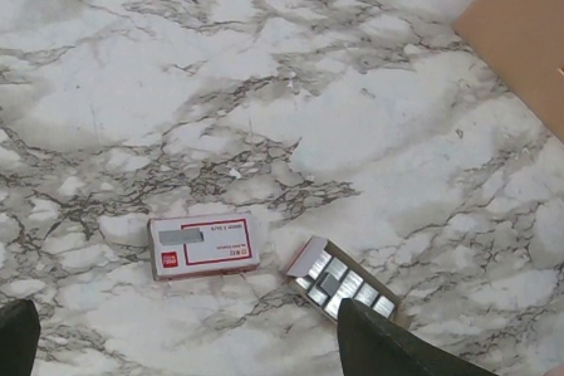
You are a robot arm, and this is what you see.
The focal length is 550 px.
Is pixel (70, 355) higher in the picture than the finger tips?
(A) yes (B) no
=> B
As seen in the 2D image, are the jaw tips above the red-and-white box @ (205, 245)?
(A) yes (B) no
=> B
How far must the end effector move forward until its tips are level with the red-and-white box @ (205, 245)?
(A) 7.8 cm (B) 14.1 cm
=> B
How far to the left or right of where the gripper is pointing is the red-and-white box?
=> Right by 0.4 cm
